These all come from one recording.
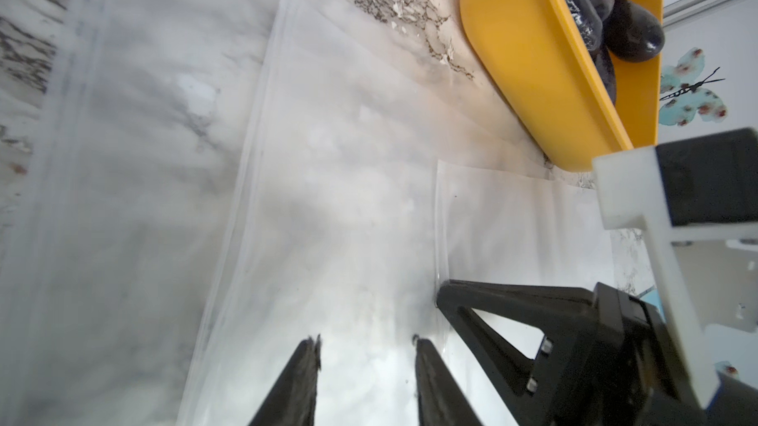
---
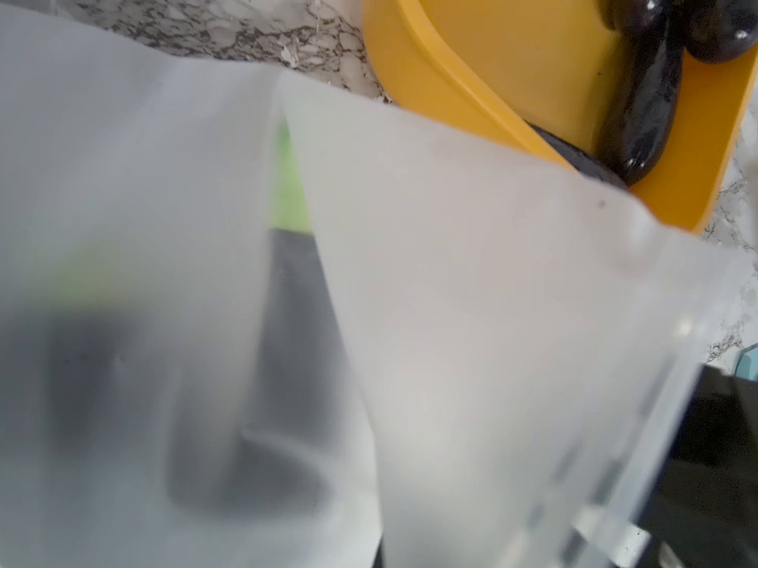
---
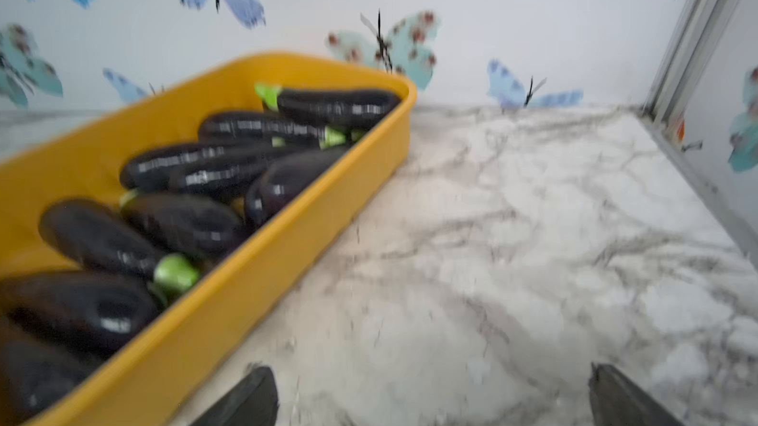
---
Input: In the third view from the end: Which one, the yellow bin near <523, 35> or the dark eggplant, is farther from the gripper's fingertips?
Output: the dark eggplant
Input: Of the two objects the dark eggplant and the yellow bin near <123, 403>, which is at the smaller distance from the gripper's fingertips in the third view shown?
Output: the yellow bin
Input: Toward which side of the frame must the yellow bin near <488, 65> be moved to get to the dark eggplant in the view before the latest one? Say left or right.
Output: right
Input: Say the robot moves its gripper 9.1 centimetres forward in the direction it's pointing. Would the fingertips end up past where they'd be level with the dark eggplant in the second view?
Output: no
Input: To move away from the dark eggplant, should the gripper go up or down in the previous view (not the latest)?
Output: down
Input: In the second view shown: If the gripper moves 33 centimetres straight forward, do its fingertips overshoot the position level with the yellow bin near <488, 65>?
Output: yes
